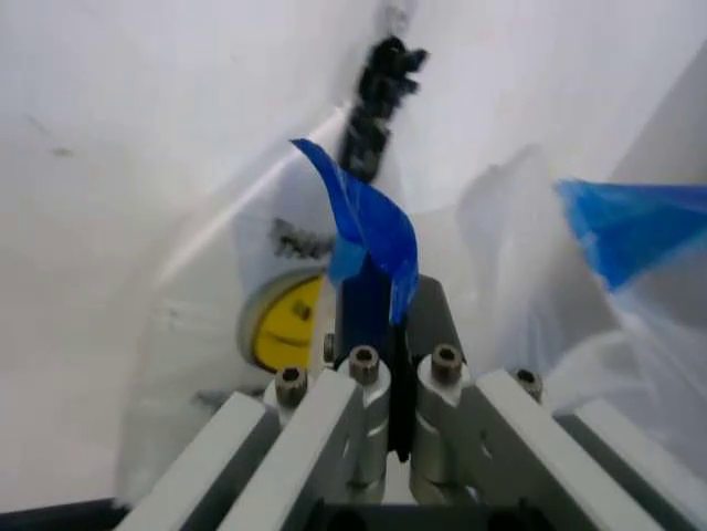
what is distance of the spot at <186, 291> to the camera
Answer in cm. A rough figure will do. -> ~34 centimeters
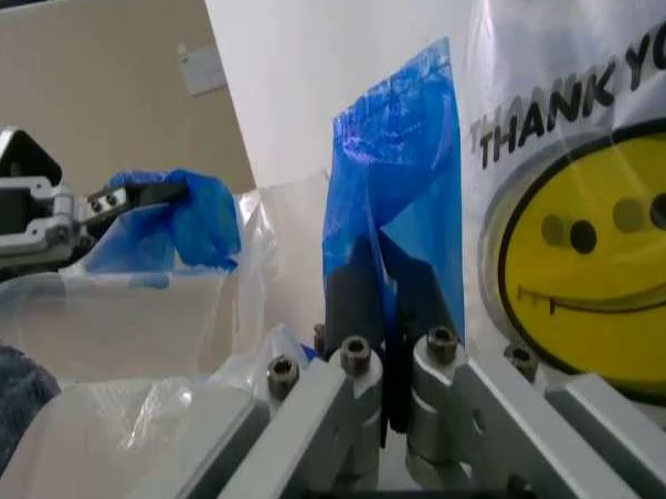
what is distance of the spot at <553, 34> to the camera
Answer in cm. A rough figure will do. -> ~22 centimeters
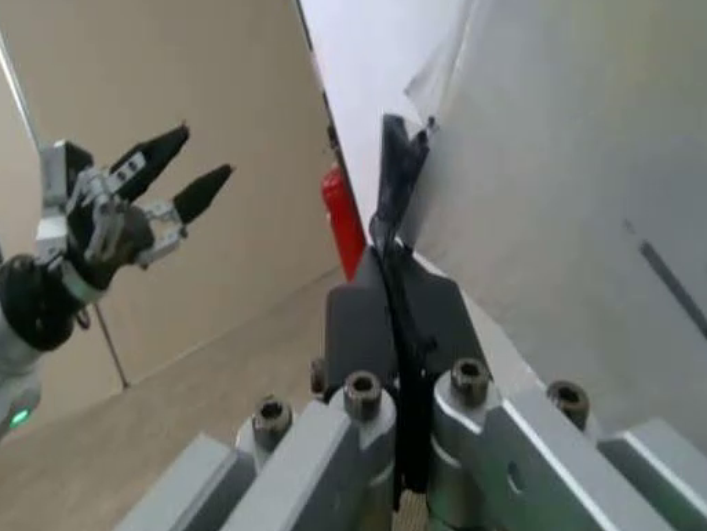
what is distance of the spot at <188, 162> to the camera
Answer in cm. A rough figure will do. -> ~223 centimeters
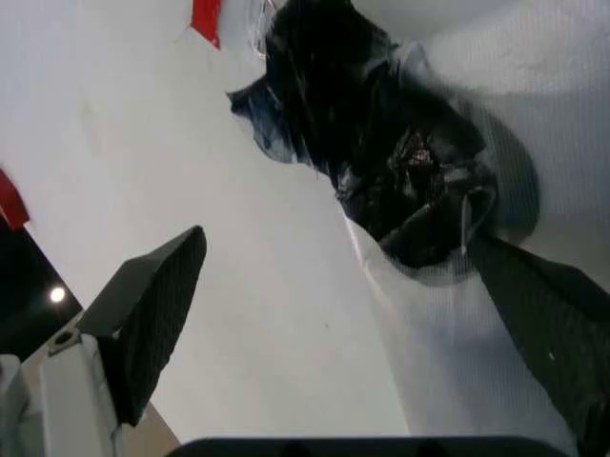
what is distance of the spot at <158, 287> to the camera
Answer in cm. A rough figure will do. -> ~9 centimeters
